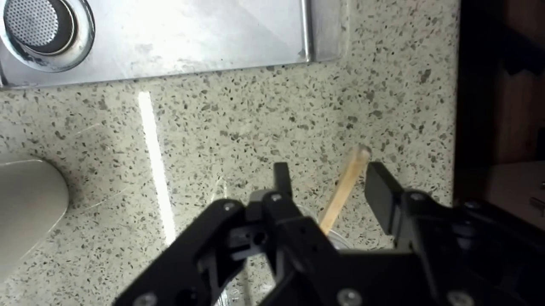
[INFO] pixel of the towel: Not in frame.
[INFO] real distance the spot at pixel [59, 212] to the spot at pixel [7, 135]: 7.3 cm.
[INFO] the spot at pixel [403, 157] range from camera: 25.5 cm.
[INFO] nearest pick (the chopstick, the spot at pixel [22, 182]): The chopstick.
